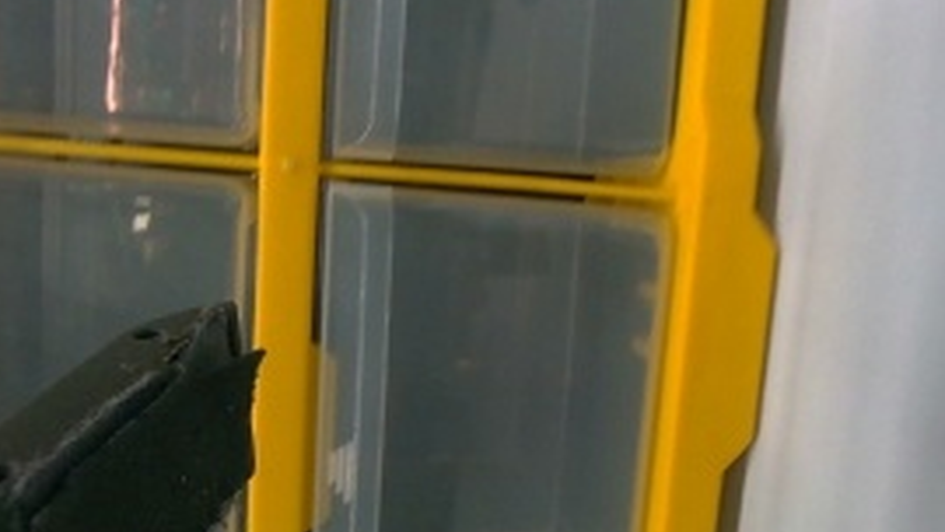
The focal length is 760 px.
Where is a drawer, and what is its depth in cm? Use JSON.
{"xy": [491, 295], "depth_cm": 18.1}
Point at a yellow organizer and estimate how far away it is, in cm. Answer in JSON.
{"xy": [684, 187], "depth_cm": 18.7}
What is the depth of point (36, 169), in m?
0.15
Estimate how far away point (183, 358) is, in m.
0.08
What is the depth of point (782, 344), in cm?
18.7
